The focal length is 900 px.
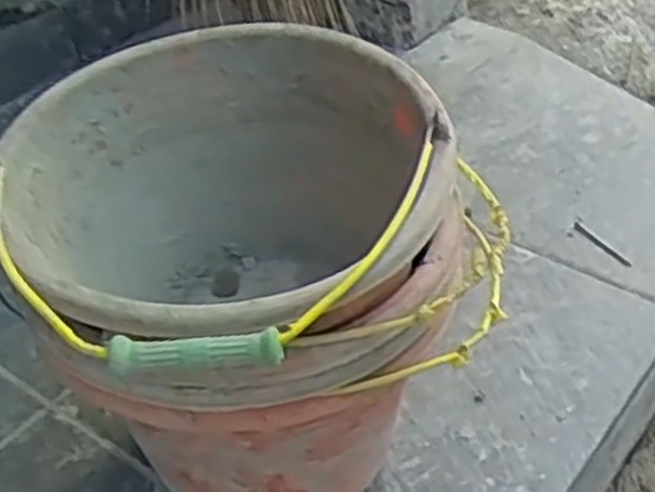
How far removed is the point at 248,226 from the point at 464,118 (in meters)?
0.461

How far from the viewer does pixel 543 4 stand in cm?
174.9

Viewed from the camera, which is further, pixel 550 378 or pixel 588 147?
pixel 588 147

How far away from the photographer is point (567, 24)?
65.72 inches

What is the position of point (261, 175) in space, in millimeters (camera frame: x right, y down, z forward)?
(-53, -57, 731)

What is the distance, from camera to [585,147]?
3.400ft

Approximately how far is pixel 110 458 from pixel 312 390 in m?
0.324

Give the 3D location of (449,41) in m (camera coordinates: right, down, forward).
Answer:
(0.174, -0.290, 1.269)

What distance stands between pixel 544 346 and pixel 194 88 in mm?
377

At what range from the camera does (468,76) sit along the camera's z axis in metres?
1.194

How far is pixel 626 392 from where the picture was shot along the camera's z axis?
2.457 ft

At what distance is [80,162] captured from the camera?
66.9cm

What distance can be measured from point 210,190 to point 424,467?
0.281 m

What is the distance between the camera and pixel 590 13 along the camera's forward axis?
1.710 m

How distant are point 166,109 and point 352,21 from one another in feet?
2.177

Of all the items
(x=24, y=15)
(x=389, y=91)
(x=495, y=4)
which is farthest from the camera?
(x=495, y=4)

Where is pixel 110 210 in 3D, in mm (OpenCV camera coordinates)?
(-162, -27, 688)

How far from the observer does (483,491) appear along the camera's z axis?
697mm

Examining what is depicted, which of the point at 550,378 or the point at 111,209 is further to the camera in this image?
the point at 550,378

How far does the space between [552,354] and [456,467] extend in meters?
0.145

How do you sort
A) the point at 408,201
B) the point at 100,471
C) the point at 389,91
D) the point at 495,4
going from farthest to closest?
1. the point at 495,4
2. the point at 100,471
3. the point at 389,91
4. the point at 408,201

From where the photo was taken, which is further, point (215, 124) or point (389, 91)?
point (215, 124)

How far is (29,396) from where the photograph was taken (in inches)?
32.94
